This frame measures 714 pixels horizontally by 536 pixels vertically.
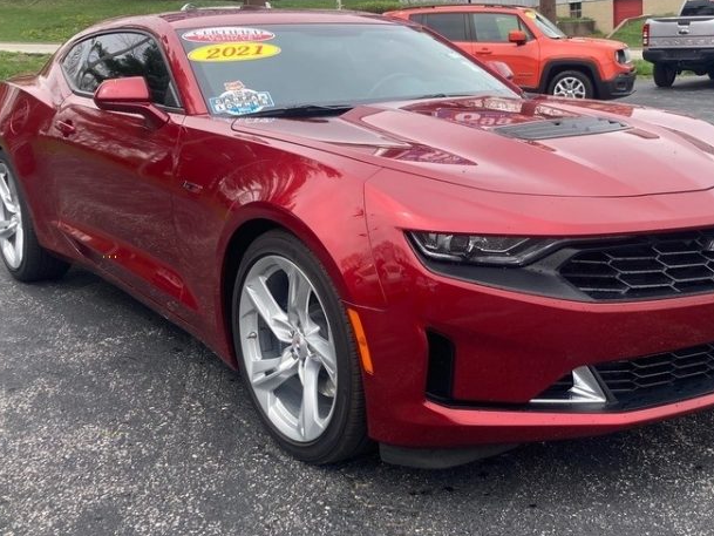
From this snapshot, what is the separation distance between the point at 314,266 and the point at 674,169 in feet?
3.86

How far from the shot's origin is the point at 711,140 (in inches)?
128

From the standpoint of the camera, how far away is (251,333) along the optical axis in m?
3.12

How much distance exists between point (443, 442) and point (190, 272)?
1.33 meters

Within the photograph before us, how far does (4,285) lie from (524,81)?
10.7m

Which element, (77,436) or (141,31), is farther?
(141,31)

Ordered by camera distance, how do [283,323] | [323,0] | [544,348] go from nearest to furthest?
[544,348]
[283,323]
[323,0]

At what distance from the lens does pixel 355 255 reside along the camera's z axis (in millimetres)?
2519

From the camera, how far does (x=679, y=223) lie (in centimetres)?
246

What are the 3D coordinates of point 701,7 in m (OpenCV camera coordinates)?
(7.19, -5.44, 17.99)

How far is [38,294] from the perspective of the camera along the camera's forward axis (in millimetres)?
5113

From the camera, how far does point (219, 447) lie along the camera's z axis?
3118 millimetres

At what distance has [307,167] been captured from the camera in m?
2.77

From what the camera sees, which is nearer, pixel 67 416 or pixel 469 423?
pixel 469 423

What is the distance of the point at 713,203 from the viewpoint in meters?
2.59

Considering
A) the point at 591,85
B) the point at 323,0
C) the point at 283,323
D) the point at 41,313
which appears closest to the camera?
the point at 283,323

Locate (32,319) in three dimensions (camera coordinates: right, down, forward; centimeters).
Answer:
(-164, 26, 467)

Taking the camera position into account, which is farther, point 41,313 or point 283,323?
point 41,313

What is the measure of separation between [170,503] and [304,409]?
49cm

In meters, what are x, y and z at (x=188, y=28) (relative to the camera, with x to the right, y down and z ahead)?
(-0.73, -1.04, 3.94)

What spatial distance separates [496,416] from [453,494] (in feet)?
1.25

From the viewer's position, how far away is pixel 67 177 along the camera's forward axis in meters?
4.45

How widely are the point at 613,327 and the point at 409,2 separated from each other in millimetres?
47218
